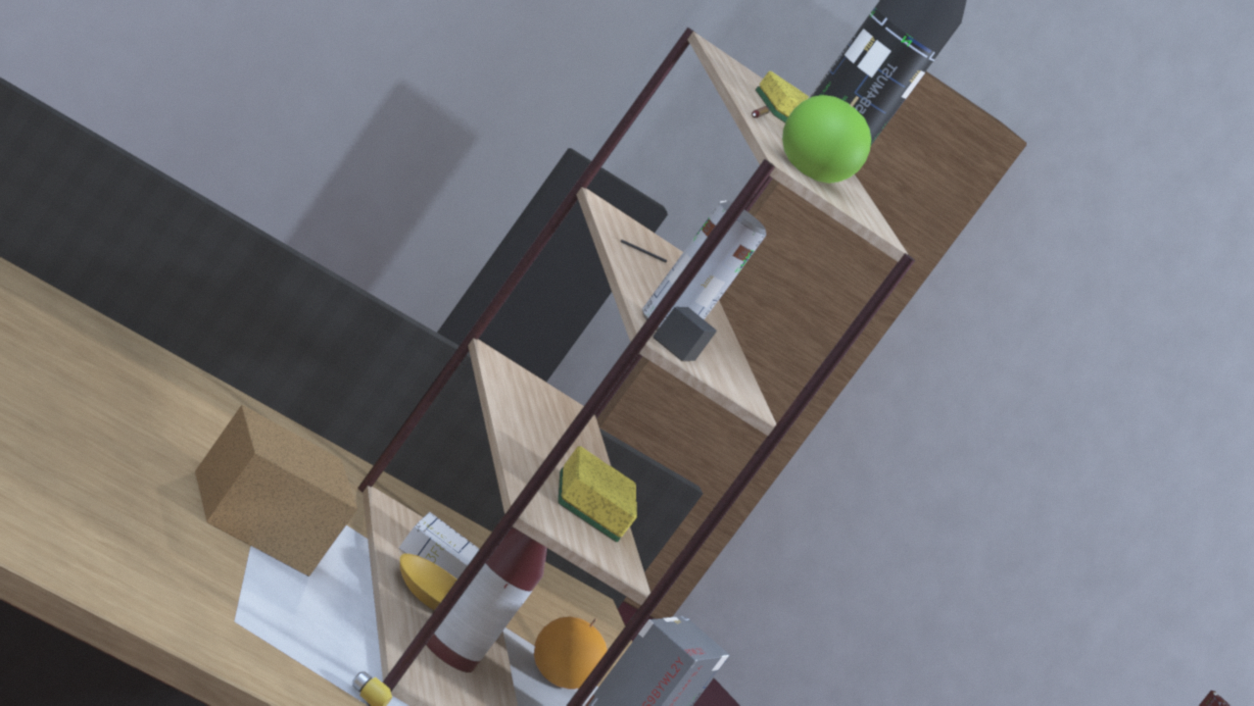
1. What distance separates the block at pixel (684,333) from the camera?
Around 2.88 m.
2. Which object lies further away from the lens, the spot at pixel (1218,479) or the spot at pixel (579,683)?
The spot at pixel (1218,479).
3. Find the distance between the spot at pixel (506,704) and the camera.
Around 3.08 m.
